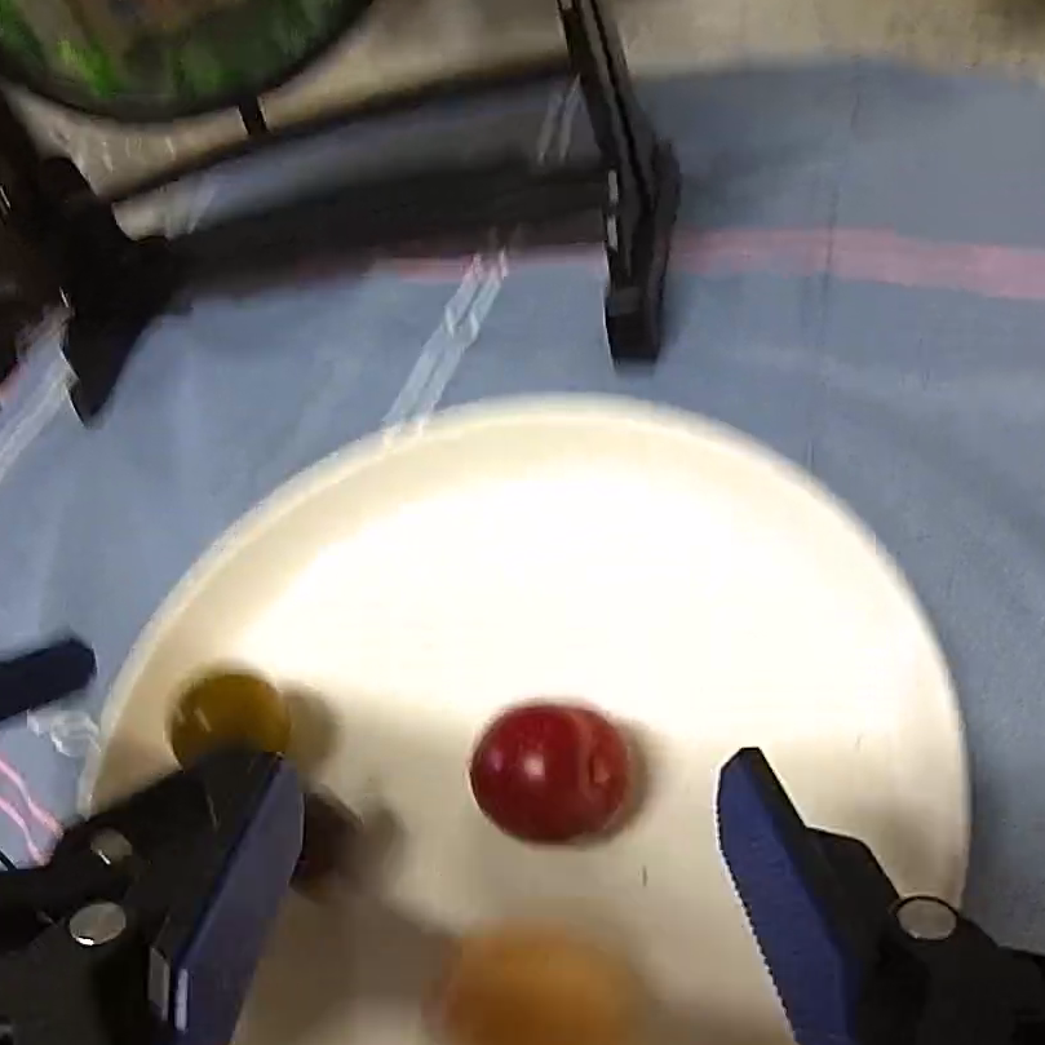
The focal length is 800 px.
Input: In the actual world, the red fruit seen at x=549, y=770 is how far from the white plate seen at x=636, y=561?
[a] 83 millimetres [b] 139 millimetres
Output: [a] 83 millimetres
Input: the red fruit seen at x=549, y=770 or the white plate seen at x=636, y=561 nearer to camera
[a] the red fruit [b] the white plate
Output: [a] the red fruit
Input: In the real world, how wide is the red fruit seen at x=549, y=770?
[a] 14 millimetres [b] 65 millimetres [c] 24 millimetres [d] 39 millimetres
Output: [d] 39 millimetres
